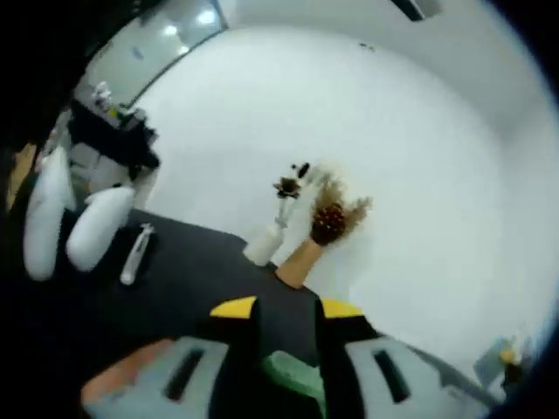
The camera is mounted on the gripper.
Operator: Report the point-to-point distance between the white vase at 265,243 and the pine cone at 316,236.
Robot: approximately 0.147 m
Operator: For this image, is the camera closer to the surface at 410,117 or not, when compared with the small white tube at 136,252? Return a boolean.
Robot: false
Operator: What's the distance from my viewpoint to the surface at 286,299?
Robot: approximately 0.367 m
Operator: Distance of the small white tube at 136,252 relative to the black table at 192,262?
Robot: approximately 0.111 m
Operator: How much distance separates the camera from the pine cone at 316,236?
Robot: approximately 0.517 m
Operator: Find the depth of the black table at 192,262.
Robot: approximately 0.236 m
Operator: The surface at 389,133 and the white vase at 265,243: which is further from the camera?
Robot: the surface at 389,133
